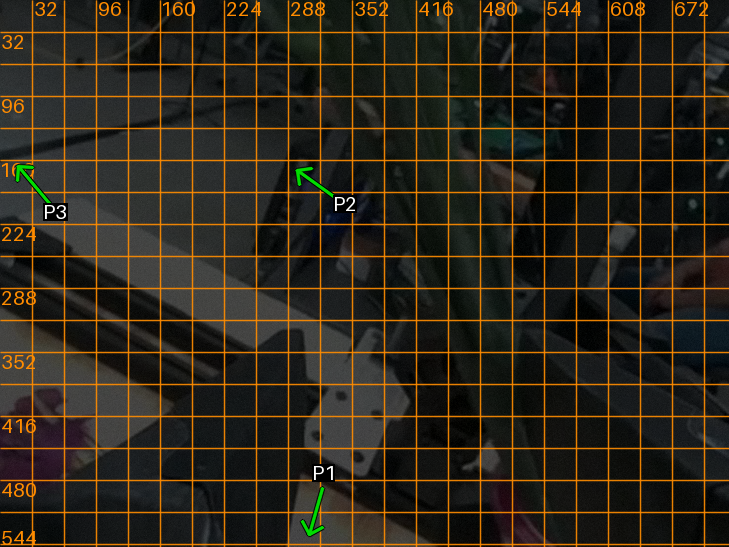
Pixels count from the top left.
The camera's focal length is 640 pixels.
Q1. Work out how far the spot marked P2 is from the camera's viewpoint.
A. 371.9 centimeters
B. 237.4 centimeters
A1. B

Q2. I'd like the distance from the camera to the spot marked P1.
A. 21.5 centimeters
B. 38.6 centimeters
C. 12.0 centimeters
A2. B

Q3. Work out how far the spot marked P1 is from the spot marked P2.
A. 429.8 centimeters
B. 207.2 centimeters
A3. B

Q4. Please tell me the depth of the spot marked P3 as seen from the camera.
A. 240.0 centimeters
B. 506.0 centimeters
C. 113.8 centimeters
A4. A

